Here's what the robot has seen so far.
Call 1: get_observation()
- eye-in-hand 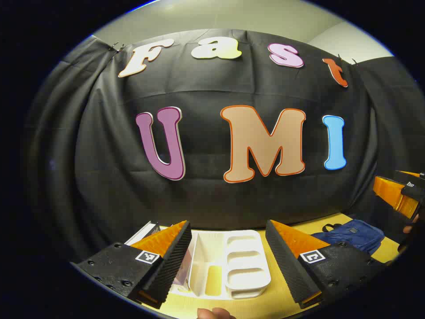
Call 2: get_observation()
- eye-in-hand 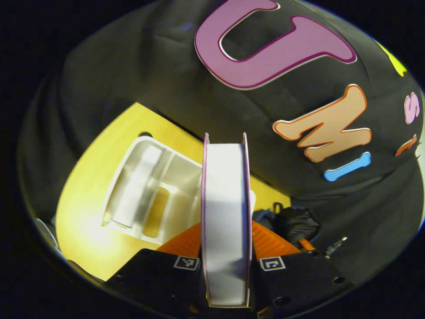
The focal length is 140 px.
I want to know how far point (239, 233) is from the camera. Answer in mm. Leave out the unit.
90

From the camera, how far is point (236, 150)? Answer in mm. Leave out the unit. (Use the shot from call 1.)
512

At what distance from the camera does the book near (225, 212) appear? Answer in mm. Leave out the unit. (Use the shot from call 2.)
98

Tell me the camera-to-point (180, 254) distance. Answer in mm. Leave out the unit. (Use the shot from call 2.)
75

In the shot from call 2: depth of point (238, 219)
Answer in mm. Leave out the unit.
95

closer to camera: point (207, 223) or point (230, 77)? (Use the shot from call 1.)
point (230, 77)

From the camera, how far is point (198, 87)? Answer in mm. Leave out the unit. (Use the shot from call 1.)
512

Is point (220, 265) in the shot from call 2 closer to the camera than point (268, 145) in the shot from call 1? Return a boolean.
True

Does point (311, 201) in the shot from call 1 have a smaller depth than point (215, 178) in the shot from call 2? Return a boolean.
False

